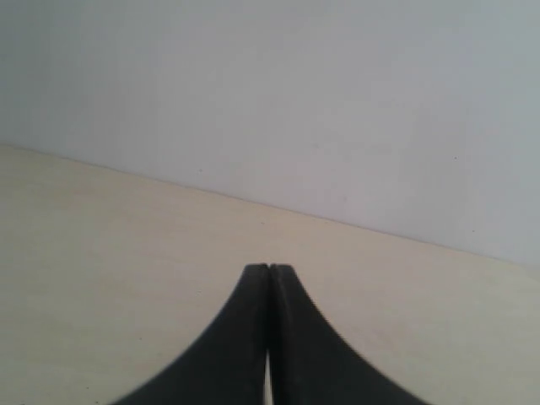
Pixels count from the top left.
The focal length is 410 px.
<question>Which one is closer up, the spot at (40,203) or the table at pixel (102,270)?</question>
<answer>The table at pixel (102,270) is closer.</answer>
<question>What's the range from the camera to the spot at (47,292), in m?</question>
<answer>I'd estimate 0.400 m.</answer>
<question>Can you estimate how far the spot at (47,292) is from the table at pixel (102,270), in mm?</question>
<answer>Roughly 60 mm.</answer>
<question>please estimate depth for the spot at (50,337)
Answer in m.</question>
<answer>0.355 m, roughly.</answer>
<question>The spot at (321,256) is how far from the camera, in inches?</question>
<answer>Looks like 23.7 in.</answer>
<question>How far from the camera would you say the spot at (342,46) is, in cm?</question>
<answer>It's about 60.1 cm away.</answer>
